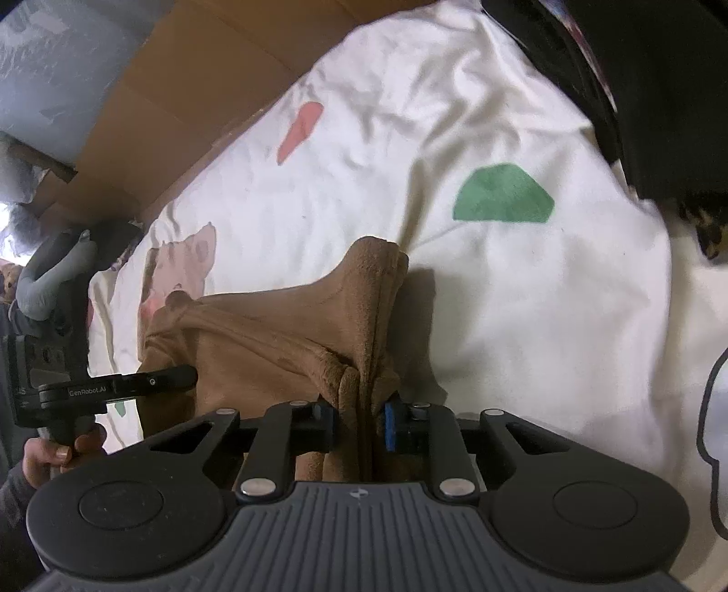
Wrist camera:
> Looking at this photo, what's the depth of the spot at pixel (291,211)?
Depth: 26.1 centimetres.
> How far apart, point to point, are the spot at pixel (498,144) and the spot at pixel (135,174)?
Looks like 71.9 centimetres.
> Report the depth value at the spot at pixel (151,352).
22.4 centimetres, roughly.
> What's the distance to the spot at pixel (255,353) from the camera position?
Depth: 17.6 centimetres.
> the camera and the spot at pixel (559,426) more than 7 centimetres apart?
Yes.
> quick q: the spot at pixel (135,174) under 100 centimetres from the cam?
Yes.
